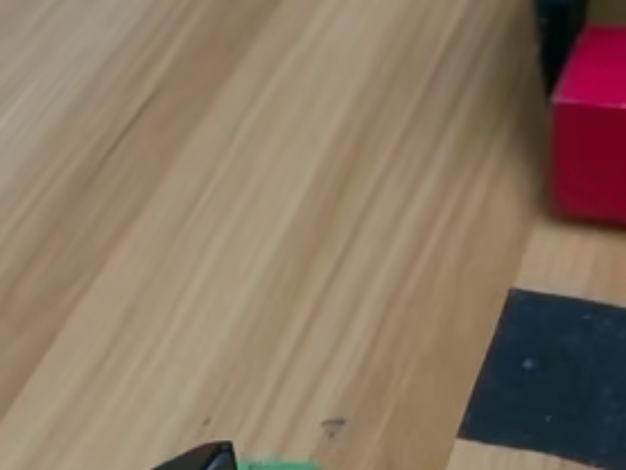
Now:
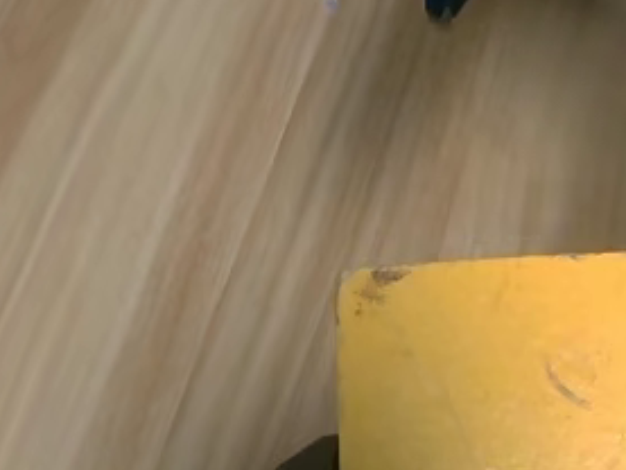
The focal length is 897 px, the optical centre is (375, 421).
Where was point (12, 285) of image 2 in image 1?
[202, 192]
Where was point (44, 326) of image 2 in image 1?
[225, 216]
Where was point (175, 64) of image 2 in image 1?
[340, 42]
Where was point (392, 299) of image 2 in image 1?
moved
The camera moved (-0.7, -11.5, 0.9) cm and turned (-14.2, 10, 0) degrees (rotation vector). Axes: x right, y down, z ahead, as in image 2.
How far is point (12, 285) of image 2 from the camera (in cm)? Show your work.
Match in image 1: (202, 192)
Lens distortion: small
Corrected for the turn = (202, 192) rotated by (14.2, -10, 0) degrees = (3, -88)
Disparity in y = -88 − 285 = -373 px
Pixels from centre = -88 − 421 = -509 px
Depth = (focal length × move down − pixels from centre × move ahead) ÷ disparity = (897 × (-11.5) − (-509) × 0.9) ÷ (-373) = (-10315.5 − (-458.1)) ÷ (-373) = -9857.4 ÷ (-373) = 26.4 cm
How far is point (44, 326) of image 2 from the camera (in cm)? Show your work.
Match in image 1: (225, 216)
Lens distortion: small
Corrected for the turn = (225, 216) rotated by (14.2, -10, 0) degrees = (33, -55)
Disparity in y = -55 − 326 = -381 px
Pixels from centre = -55 − 421 = -476 px
Depth = (focal length × move down − pixels from centre × move ahead) ÷ disparity = (897 × (-11.5) − (-476) × 0.9) ÷ (-381) = (-10315.5 − (-428.4)) ÷ (-381) = -9887.1 ÷ (-381) = 26.0 cm
